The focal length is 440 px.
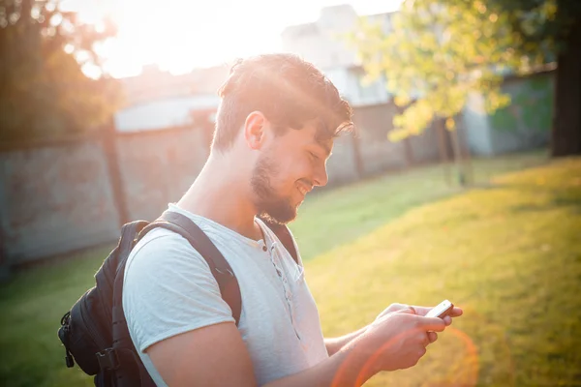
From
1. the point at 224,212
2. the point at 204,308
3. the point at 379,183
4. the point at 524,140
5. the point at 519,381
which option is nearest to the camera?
the point at 204,308

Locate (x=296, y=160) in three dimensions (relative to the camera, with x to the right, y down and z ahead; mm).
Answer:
(22, -117, 1551)

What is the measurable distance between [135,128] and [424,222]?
72.8 ft

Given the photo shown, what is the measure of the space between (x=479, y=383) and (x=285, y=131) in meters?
2.44

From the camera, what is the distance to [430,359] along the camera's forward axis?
3412mm

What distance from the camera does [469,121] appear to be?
1886 cm

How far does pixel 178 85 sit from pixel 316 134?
34413 millimetres

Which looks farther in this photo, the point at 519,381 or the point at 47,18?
the point at 47,18

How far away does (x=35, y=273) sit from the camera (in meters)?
8.62

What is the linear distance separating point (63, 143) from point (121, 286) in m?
10.0

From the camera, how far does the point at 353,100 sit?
94.1ft

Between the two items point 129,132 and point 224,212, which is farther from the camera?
point 129,132

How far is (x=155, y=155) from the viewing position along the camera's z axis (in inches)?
448

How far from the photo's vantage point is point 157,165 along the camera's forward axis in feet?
37.4

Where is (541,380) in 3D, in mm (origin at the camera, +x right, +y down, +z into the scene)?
(1651, 1231, 2918)

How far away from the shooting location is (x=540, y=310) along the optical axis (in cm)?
385

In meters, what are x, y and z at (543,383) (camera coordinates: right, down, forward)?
(1.65, 1.24, 2.89)

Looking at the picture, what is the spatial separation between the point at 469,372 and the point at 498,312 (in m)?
1.02

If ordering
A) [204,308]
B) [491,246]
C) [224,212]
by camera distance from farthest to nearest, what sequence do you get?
[491,246] > [224,212] > [204,308]

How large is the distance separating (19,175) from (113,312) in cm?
972

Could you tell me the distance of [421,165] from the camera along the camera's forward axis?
17875mm

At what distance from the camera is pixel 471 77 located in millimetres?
11016

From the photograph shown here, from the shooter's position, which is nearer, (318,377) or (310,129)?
(318,377)
